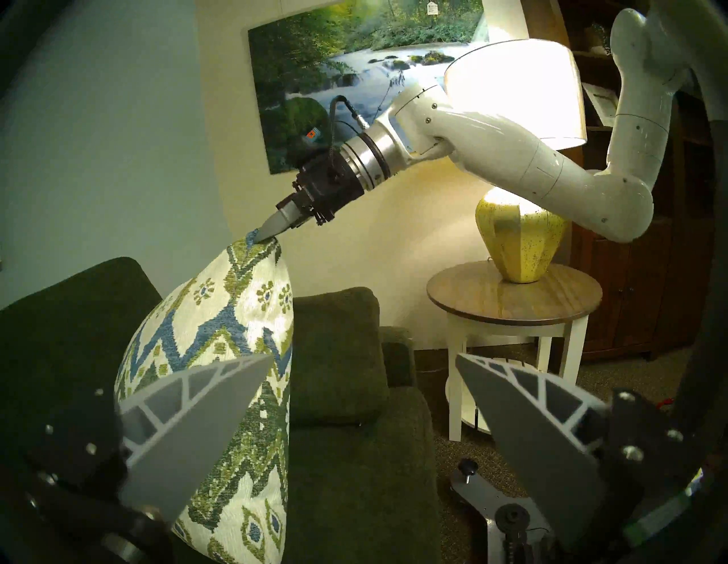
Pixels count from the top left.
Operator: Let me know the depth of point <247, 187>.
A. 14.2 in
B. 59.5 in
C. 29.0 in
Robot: B
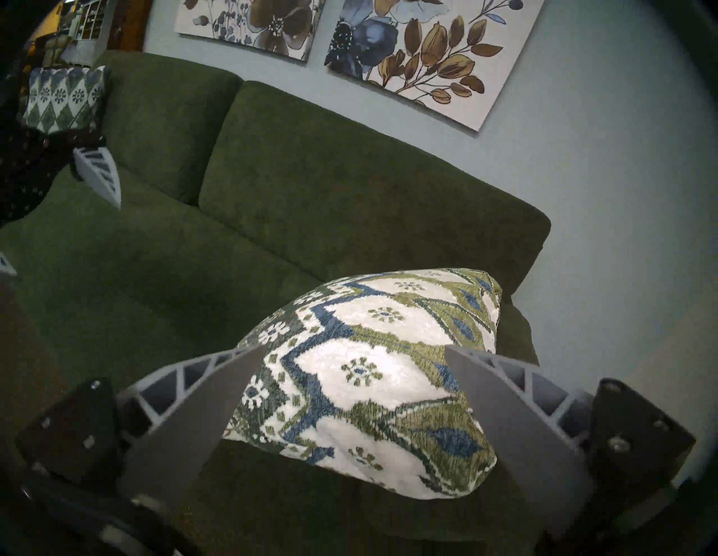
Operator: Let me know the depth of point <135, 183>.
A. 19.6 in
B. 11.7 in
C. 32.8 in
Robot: C
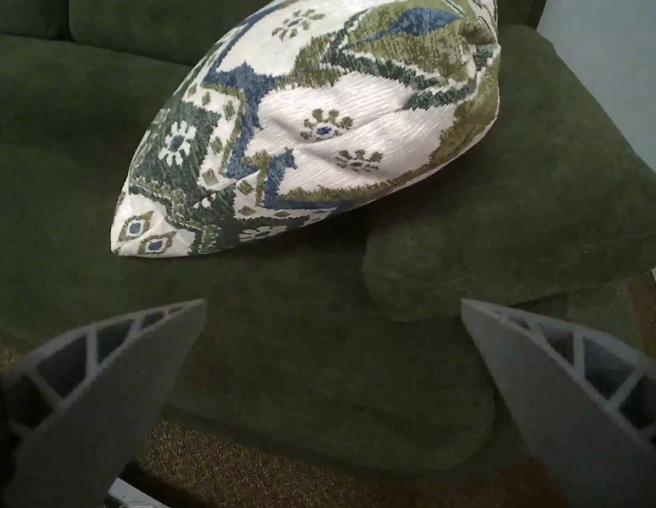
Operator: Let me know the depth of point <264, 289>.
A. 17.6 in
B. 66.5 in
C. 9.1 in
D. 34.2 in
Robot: A
